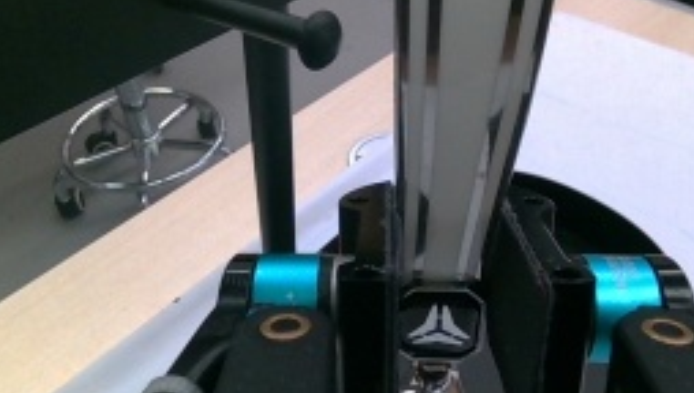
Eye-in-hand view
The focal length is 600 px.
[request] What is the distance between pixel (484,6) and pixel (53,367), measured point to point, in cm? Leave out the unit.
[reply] 28.0
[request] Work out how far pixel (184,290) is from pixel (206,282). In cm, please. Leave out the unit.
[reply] 2.0
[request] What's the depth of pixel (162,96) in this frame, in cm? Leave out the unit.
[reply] 151.8
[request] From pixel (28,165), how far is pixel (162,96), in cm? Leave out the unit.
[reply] 34.5
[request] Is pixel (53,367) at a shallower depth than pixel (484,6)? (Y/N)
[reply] N
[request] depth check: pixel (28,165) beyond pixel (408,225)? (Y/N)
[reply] Y
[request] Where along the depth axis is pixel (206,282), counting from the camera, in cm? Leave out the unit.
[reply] 29.9
